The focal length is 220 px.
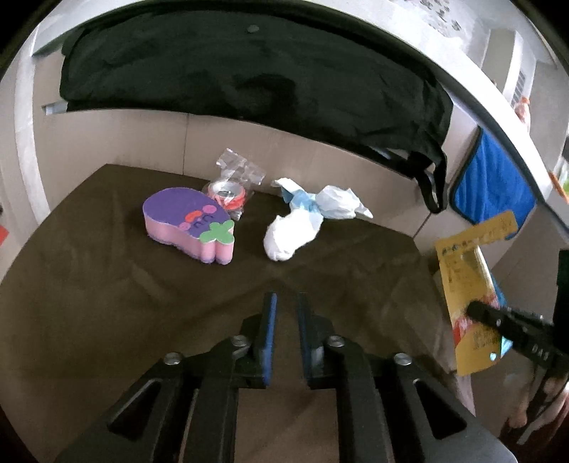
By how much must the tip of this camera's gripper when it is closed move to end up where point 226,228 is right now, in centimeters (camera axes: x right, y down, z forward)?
(-5.5, -4.6, 7.1)

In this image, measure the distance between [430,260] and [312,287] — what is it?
356 mm

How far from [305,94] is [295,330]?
257 millimetres

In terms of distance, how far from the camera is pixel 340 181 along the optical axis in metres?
0.318

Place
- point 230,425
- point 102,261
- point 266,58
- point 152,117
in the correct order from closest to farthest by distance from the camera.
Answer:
point 230,425
point 102,261
point 266,58
point 152,117

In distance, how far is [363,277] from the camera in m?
0.251

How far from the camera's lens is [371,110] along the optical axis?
0.235 metres

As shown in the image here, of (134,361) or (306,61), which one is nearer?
(134,361)

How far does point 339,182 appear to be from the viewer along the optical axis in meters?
0.319

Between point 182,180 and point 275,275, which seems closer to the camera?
point 275,275

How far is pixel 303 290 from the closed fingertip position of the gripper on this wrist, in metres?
0.085

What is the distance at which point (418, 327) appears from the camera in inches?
8.47

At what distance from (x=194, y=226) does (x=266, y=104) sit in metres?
0.172

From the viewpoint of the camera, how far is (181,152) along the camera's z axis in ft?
0.949

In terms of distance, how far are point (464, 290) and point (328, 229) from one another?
19.7cm

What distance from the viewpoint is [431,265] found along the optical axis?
414mm

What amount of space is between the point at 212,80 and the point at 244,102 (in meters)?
0.052

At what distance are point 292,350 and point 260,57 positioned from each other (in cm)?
30.5

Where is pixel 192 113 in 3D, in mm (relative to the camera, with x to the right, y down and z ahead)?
(-130, -177, 250)

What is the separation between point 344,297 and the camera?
22.1cm

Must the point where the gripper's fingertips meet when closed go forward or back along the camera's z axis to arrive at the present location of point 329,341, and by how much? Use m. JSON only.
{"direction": "back", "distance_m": 0.054}

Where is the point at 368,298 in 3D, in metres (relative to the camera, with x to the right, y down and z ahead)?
(0.094, 0.065, 0.228)

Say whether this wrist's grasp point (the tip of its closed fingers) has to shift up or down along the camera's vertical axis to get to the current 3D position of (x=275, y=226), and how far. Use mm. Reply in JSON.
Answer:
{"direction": "up", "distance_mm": 49}

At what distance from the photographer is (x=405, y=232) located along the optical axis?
376mm

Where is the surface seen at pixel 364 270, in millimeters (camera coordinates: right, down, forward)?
(100, 38, 261)

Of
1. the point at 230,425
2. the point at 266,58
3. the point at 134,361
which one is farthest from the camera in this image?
the point at 266,58

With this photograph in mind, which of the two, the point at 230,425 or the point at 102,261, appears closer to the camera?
the point at 230,425
